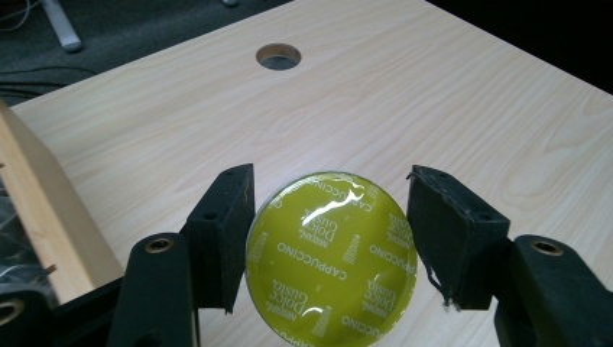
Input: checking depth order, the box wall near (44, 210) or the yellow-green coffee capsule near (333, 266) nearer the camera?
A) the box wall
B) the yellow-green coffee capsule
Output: B)
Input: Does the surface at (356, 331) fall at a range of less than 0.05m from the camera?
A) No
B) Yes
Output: A)
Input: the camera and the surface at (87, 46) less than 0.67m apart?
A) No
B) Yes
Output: A)
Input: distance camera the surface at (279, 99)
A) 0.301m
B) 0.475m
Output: A)
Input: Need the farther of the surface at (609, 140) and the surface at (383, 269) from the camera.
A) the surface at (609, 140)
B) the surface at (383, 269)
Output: A)
